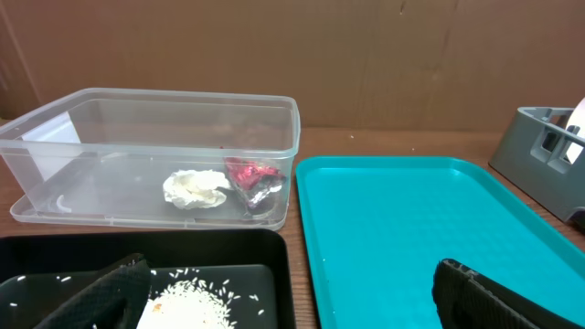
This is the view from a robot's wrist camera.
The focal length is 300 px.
Would the hand remain short of the black tray at pixel (240, 255) following a 28 centimetres forward move along its axis? Answer yes or no.
Answer:
No.
Relative to my fingertips, how far to the side is the black tray at pixel (240, 255), in cm? Roughly is fine. Write numbers in words.
Answer:
Five centimetres to the left.
